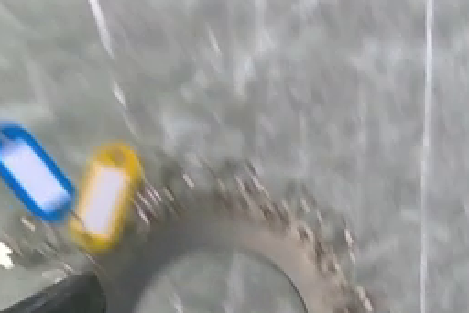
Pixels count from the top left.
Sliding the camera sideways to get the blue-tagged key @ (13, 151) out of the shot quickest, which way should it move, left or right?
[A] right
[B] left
[A]
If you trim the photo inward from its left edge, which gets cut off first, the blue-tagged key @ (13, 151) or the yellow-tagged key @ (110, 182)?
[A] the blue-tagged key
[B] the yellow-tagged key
[A]
